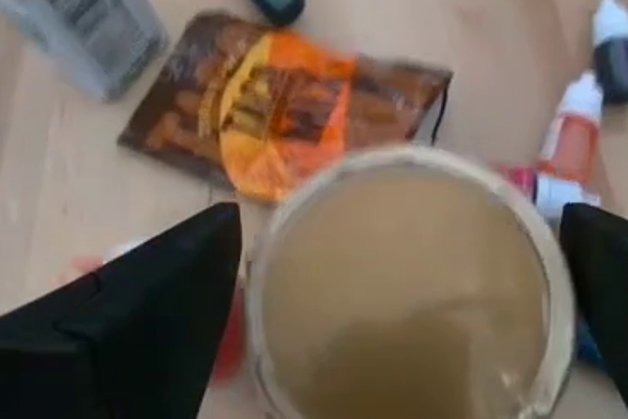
Q: Scanning the photo from top to bottom, which of the crumpled orange-and-brown packet @ column 283, row 114 or the round tan-lidded jar would you reach last?
A: The round tan-lidded jar.
Q: If a divider is placed between the round tan-lidded jar and the crumpled orange-and-brown packet @ column 283, row 114, on which side of it in the image does the crumpled orange-and-brown packet @ column 283, row 114 end up, right or left?
A: Left.
Q: Would pulling the round tan-lidded jar toward the crumpled orange-and-brown packet @ column 283, row 114 mean dragging it to the left in the image?
A: Yes.
Q: Would the camera flash's light be weaker by the time it reached the round tan-lidded jar than at the crumpled orange-and-brown packet @ column 283, row 114?
A: No.
Q: Someone ordered these by distance from the lens, farthest first: the round tan-lidded jar, then the crumpled orange-and-brown packet @ column 283, row 114. Is that wrong or correct?
A: Wrong.
